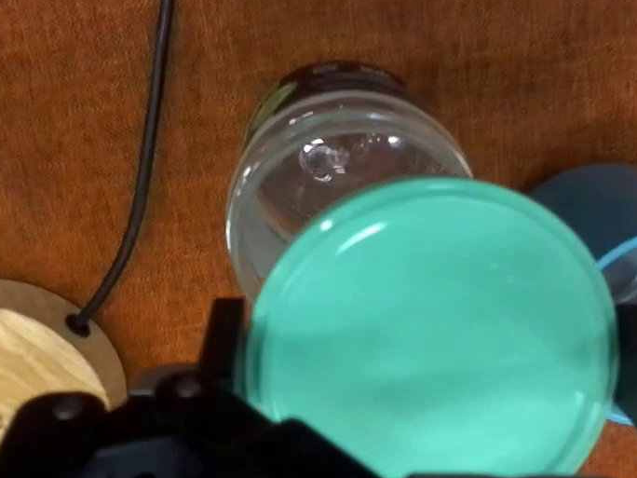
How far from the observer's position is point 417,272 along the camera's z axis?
0.149 m

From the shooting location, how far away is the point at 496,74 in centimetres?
30.3

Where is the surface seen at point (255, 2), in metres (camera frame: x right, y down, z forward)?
(-0.027, -0.102, 0.294)

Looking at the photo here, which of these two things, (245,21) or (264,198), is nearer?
(264,198)

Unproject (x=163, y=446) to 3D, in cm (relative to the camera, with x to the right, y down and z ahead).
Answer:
(-2.5, 3.3, 10.9)

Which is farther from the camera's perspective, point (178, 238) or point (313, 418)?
point (178, 238)

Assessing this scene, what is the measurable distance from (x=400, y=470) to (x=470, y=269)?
49 millimetres

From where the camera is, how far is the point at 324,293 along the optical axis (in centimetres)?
14.8

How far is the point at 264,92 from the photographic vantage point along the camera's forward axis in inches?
12.09

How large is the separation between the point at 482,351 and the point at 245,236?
3.89 inches

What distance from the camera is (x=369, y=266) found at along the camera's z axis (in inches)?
5.83

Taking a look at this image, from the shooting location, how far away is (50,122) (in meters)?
0.313

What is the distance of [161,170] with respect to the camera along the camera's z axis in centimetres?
31.8

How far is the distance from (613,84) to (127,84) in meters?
0.216

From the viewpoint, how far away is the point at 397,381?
0.503 feet

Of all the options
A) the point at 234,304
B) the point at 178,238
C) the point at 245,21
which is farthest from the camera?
the point at 178,238

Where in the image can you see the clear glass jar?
(343, 148)

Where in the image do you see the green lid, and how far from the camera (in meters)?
[431,278], 0.149 meters
